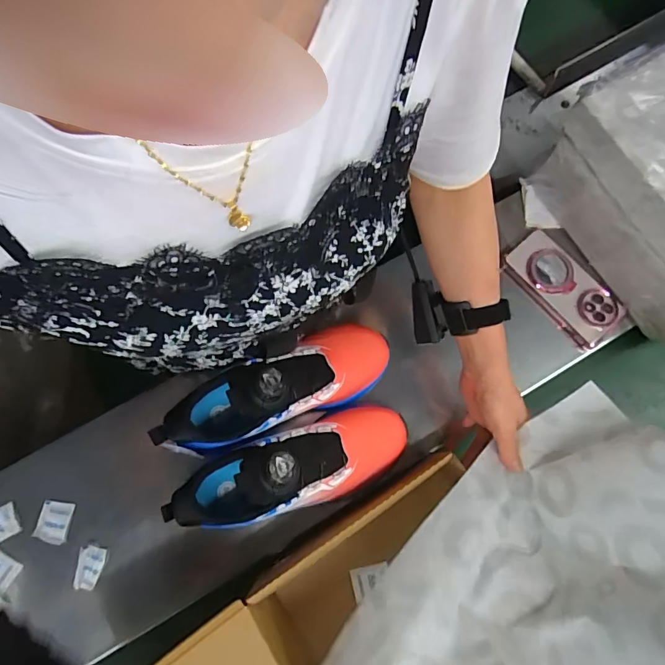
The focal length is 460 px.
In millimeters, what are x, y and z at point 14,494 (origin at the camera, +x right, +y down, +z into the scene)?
(-371, 189, 540)

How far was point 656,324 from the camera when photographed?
575 mm

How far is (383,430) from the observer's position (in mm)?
505

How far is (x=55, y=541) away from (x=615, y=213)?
0.738 meters

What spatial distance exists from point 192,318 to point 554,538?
39.8cm

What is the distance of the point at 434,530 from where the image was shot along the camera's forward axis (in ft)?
1.441

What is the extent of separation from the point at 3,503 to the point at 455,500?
0.504 m

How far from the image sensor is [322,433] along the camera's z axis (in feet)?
1.571

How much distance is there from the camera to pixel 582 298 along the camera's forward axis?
0.595m

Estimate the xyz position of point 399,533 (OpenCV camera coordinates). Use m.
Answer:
(0.080, 0.242, 0.557)

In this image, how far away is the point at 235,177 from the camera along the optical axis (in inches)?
8.44

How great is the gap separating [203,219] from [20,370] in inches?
31.54

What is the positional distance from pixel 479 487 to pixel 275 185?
0.366 metres

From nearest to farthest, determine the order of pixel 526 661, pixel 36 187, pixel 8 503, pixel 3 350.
pixel 36 187 < pixel 526 661 < pixel 8 503 < pixel 3 350

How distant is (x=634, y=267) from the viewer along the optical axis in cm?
55.7

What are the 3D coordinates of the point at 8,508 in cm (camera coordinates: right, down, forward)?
(-36.8, 20.1, 52.7)

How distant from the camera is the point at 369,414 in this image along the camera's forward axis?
0.506 metres

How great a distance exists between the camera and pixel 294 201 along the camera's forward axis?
249 mm

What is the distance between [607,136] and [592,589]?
472 millimetres

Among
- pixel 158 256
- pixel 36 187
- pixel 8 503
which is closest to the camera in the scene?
pixel 36 187

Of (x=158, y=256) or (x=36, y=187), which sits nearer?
(x=36, y=187)

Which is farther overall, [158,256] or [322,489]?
[322,489]
